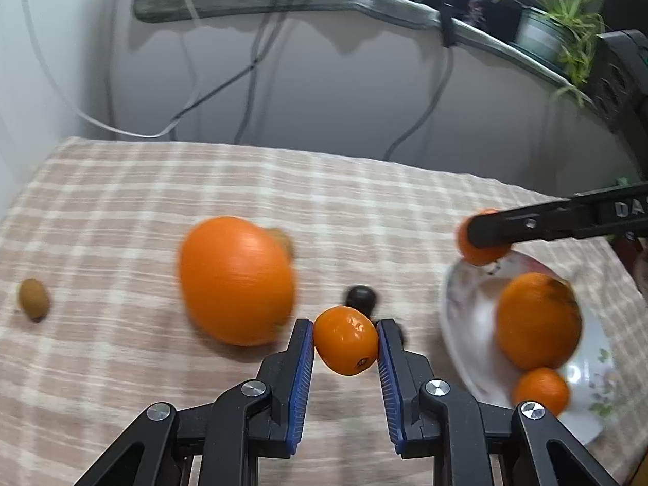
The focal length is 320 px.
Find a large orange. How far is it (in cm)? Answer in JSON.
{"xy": [235, 280], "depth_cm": 14.3}
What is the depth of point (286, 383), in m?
0.082
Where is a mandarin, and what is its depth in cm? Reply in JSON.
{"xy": [482, 255], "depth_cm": 17.1}
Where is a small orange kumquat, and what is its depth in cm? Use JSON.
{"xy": [346, 340], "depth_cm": 10.9}
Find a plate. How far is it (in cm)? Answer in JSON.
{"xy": [460, 316], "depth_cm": 20.3}
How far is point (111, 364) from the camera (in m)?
0.135
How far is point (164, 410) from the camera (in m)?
0.064
